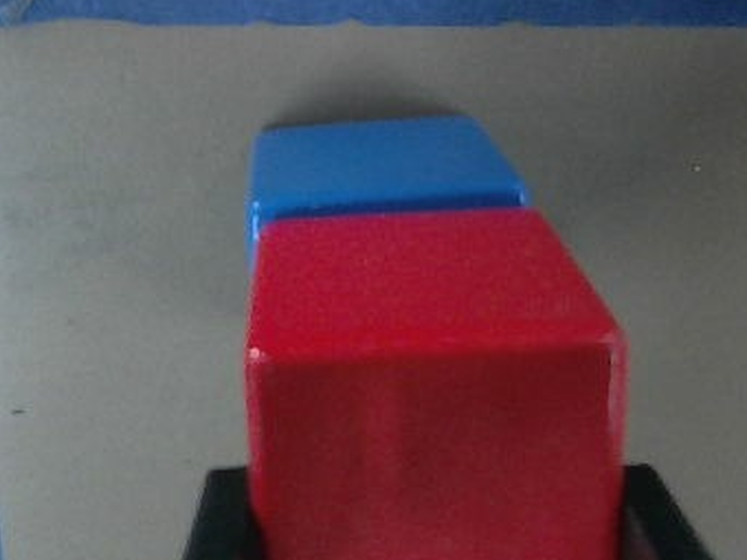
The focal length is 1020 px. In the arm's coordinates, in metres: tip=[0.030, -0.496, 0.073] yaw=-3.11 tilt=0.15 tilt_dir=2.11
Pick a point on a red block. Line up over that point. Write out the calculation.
Red block: at (427, 462)
Spot straight below the gripper: (431, 528)
Offset right in the picture ≈ -0.003 m
Offset up in the picture ≈ 0.025 m
Picture right, in the arm's axes = (cos(yaw), sin(yaw)) = (cos(-3.11), sin(-3.11)) = (-1.000, -0.032)
Picture up, in the arm's axes = (-sin(yaw), cos(yaw)) = (0.032, -1.000)
Move = offset right × picture right + offset up × picture up = -0.003 × (-1.000, -0.032) + 0.025 × (0.032, -1.000) = (0.004, -0.025) m
Goal = tip + move = (0.030, -0.496) + (0.004, -0.025) = (0.034, -0.521) m
Distance to move = √(0.004² + (-0.025)²) = 0.025 m
Lined up before the move (within 0.02 m)? 0.025 ≥ 0.02, so no
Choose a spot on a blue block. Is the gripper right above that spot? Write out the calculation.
Blue block: at (383, 172)
Spot straight below the gripper: (431, 528)
Offset right in the picture ≈ -0.002 m
Offset up in the picture ≈ 0.048 m
Picture right, in the arm's axes = (cos(yaw), sin(yaw)) = (cos(-3.11), sin(-3.11)) = (-1.000, -0.032)
Picture up, in the arm's axes = (-sin(yaw), cos(yaw)) = (0.032, -1.000)
Move = offset right × picture right + offset up × picture up = -0.002 × (-1.000, -0.032) + 0.048 × (0.032, -1.000) = (0.004, -0.048) m
Goal = tip + move = (0.030, -0.496) + (0.004, -0.048) = (0.034, -0.544) m
Distance to move = √(0.004² + (-0.048)²) = 0.048 m
Lined up (within 0.02 m)? 0.048 ≥ 0.02, so no
